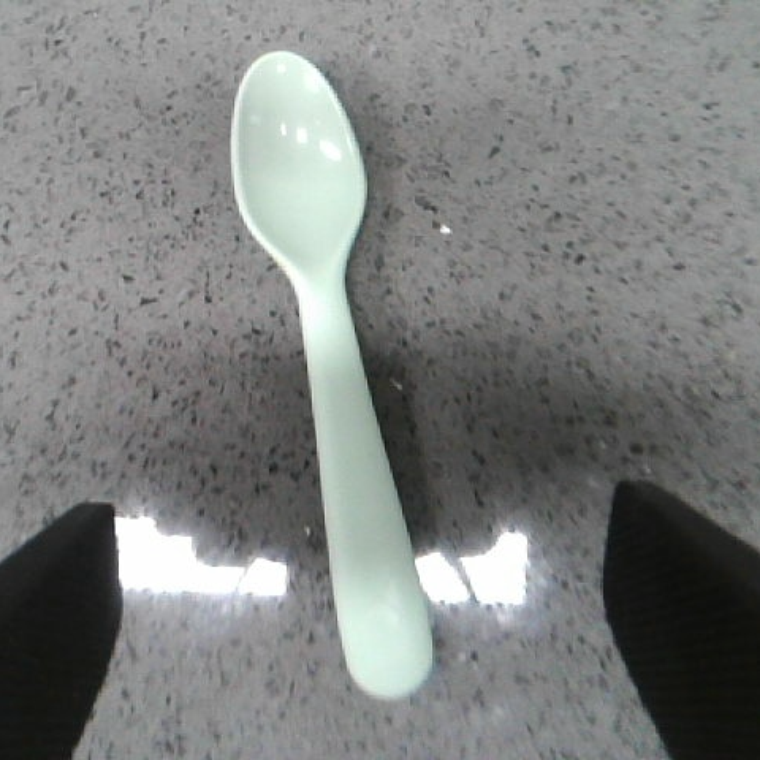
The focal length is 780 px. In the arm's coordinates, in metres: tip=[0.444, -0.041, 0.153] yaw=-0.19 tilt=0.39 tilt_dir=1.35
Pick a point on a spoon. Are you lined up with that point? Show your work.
Spoon: pixel (298, 165)
Spot straight below the gripper: (349, 471)
Offset right in the image ≈ -0.015 m
Offset up in the image ≈ 0.076 m
Image right, in the arm's axes = (cos(yaw), sin(yaw)) = (cos(-0.19), sin(-0.19)) = (0.982, -0.189)
Image up, in the arm's axes = (-sin(yaw), cos(yaw)) = (0.189, 0.982)
Move = offset right × image right + offset up × image up = -0.015 × (0.982, -0.189) + 0.076 × (0.189, 0.982) = (0.000, 0.077) m
Goal = tip + move = (0.444, -0.041) + (0.000, 0.077) = (0.444, 0.036) m
Distance to move = √(0.000² + 0.077²) = 0.077 m
Lined up (within 0.02 m)? 0.077 ≥ 0.02, so no
